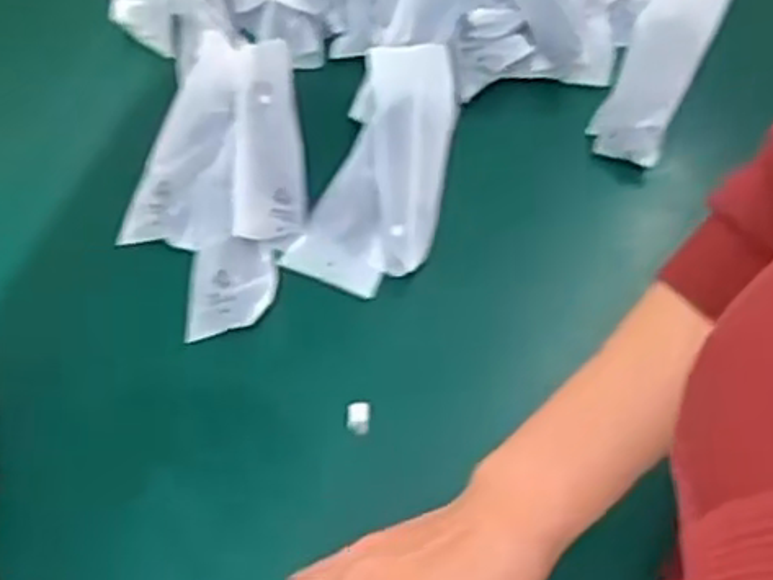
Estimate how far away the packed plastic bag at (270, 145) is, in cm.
65.2
